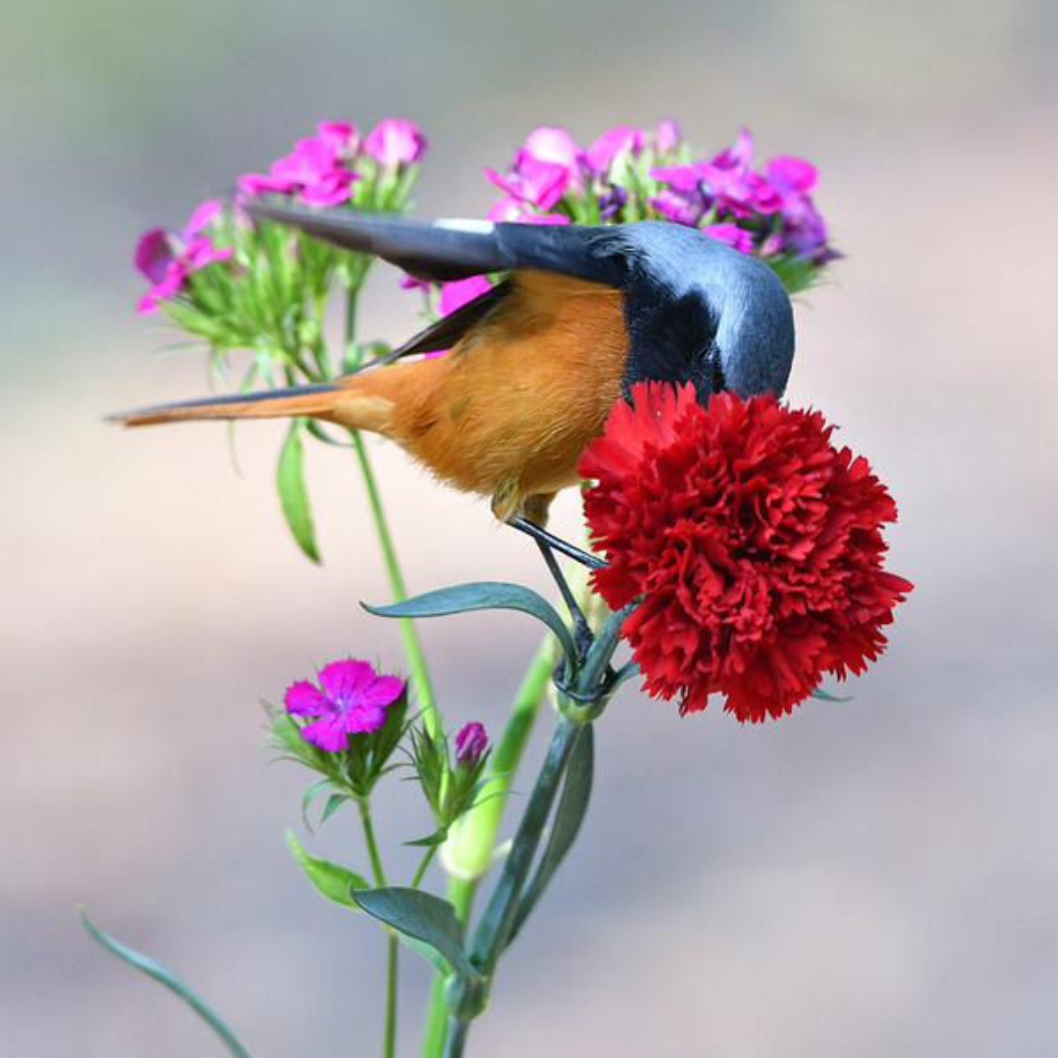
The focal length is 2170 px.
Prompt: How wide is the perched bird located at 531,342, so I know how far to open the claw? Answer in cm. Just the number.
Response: 5.6

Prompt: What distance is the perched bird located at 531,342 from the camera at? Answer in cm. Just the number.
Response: 42.6

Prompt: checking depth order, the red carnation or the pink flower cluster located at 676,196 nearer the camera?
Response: red carnation

